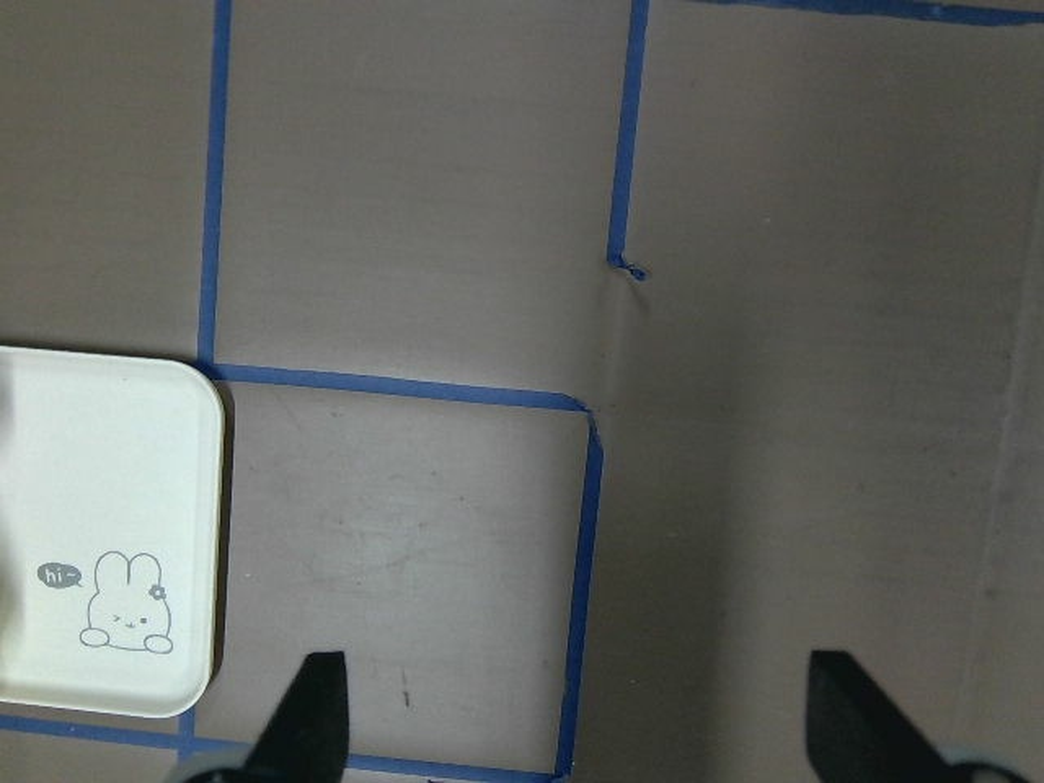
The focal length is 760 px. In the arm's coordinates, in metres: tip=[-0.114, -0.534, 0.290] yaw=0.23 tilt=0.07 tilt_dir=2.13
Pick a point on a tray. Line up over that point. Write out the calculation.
Tray: pixel (110, 439)
Going straight down, the gripper lands at: (563, 468)
Offset right in the image: about -0.278 m
Offset up in the image: about 0.021 m
Image right, in the arm's axes = (cos(yaw), sin(yaw)) = (cos(0.23), sin(0.23)) = (0.974, 0.228)
Image up, in the arm's axes = (-sin(yaw), cos(yaw)) = (-0.228, 0.974)
Move = offset right * image right + offset up * image up = -0.278 * (0.974, 0.228) + 0.021 * (-0.228, 0.974) = (-0.276, -0.043) m
New position = tip + move = (-0.114, -0.534) + (-0.276, -0.043) = (-0.390, -0.577) m
Length of the move = sqrt((-0.276)^2 + (-0.043)^2) = 0.279 m
Lined up already (within 0.02 m)? 0.279 >= 0.02, so no
